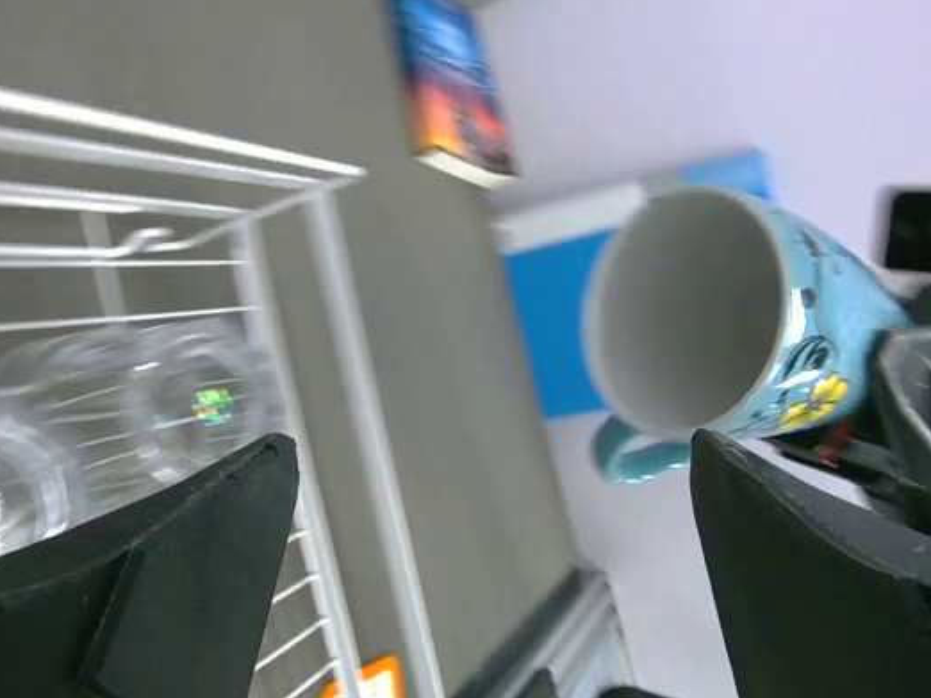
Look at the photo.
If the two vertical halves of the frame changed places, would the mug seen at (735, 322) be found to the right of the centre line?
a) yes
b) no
b) no
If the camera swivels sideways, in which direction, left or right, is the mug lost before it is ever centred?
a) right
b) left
b) left
